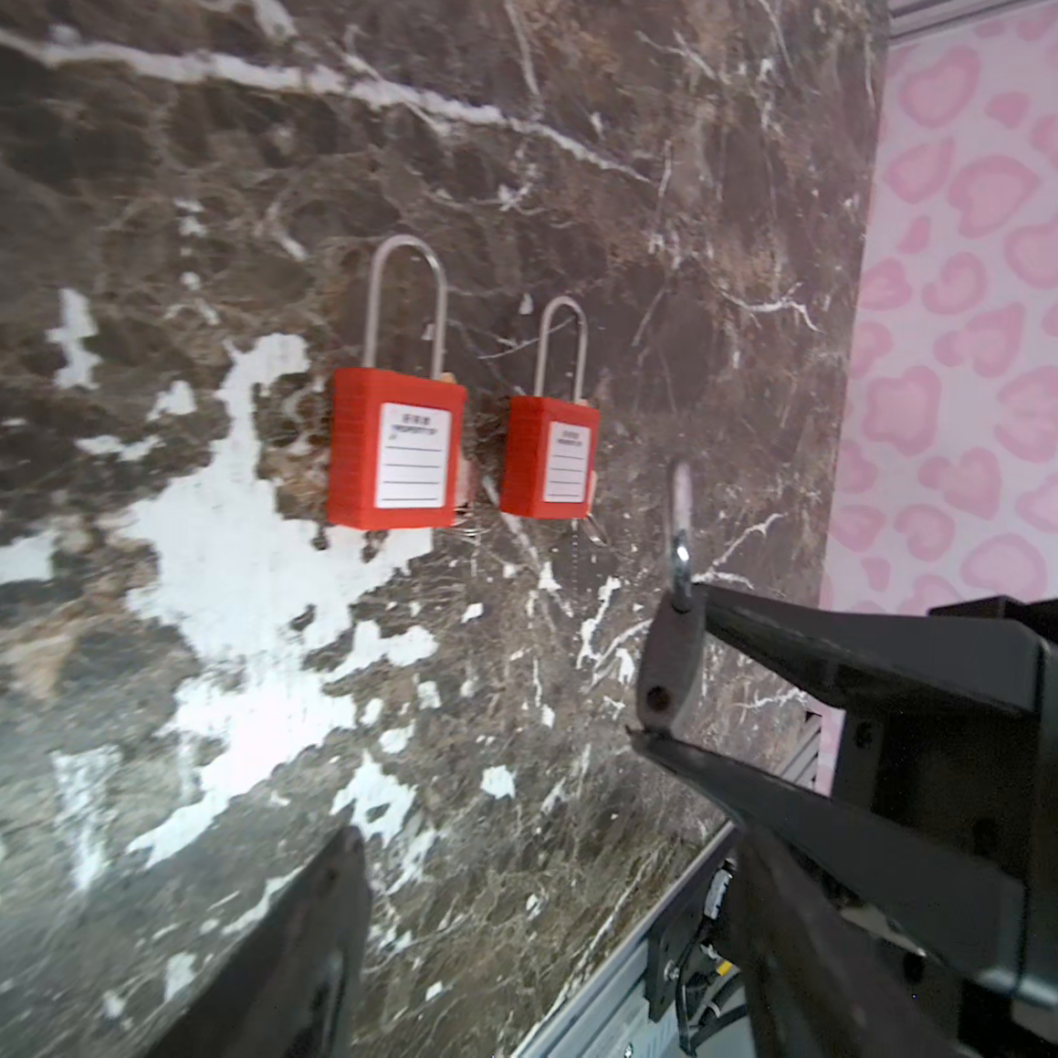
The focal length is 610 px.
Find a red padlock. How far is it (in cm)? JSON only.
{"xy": [396, 413], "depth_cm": 18.7}
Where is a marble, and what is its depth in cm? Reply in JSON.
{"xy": [61, 683], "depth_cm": 14.7}
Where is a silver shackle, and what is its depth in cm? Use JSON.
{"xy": [396, 242], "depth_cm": 18.9}
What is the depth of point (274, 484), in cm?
18.1
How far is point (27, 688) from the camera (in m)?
0.142
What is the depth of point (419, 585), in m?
0.229
